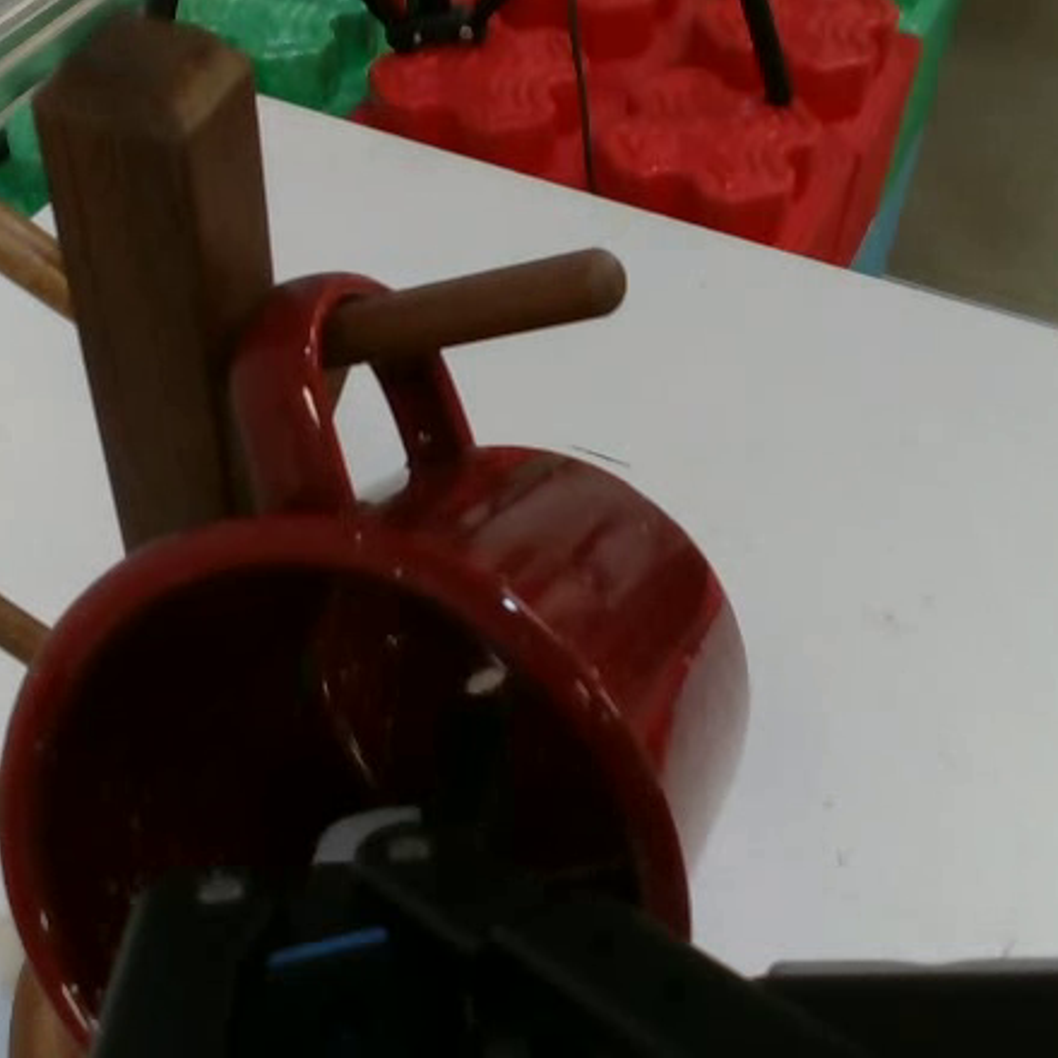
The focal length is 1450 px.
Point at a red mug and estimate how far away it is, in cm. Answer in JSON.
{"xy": [251, 684], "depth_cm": 25.3}
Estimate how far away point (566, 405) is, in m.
0.62
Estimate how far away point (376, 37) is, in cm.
92.4
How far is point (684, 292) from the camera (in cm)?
67.5
